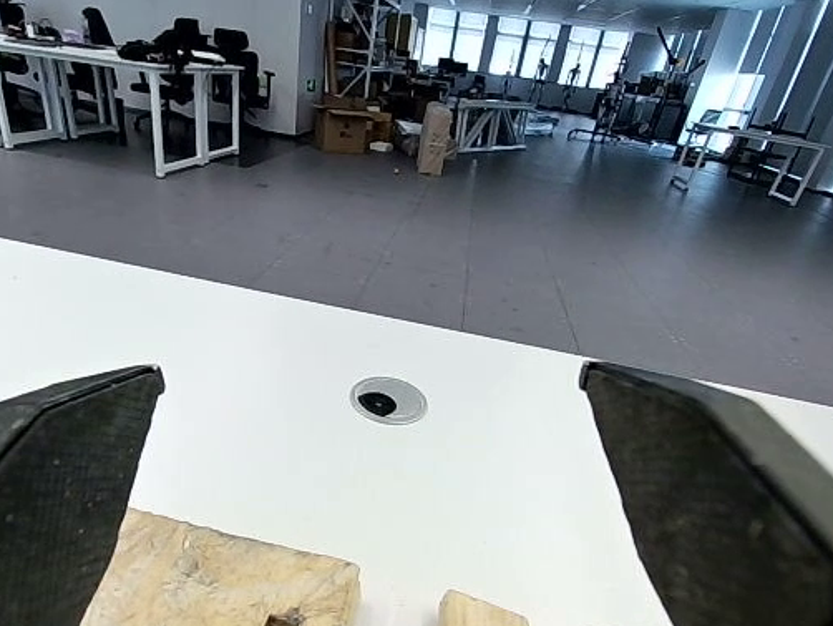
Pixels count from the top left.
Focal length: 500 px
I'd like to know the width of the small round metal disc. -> roughly 55 mm
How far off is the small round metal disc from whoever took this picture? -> roughly 371 mm
